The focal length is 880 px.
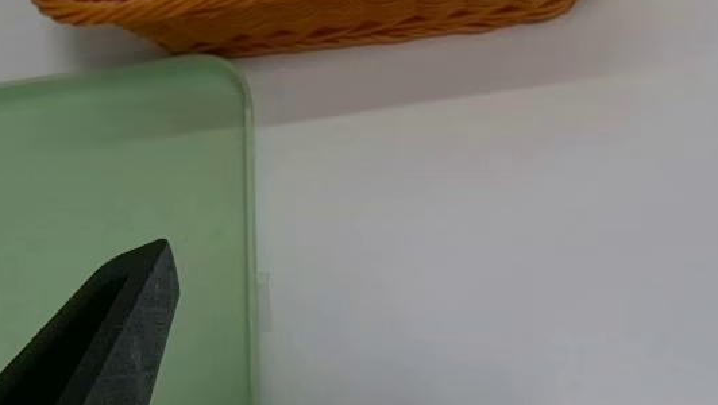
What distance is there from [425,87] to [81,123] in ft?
0.607

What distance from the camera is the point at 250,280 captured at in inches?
16.66

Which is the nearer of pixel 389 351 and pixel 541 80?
pixel 389 351

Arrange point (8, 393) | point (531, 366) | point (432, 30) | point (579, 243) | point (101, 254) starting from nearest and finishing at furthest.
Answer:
point (8, 393)
point (531, 366)
point (579, 243)
point (101, 254)
point (432, 30)

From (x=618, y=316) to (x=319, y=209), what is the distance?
15.4 centimetres

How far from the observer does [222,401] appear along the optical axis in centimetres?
39.6

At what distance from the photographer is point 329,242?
16.91 inches

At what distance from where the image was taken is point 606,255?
400mm

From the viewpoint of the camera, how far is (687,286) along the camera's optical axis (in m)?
0.385

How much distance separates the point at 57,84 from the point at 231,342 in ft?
0.607

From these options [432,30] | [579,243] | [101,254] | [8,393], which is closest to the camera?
[8,393]

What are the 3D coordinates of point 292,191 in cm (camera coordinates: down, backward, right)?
(-0.5, -44.8, -3.3)

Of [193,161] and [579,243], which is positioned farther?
[193,161]

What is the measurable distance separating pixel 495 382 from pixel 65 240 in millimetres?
228

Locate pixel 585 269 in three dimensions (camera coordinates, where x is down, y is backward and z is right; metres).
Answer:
(0.031, -0.399, 0.105)

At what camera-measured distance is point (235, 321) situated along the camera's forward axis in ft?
1.361

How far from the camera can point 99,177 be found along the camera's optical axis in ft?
1.539

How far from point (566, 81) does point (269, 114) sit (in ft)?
0.510

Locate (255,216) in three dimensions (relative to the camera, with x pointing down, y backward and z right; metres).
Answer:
(0.008, -0.441, -0.050)

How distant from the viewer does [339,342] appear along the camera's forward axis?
1.319ft

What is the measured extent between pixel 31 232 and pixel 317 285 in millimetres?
153

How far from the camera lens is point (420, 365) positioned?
38.9 cm
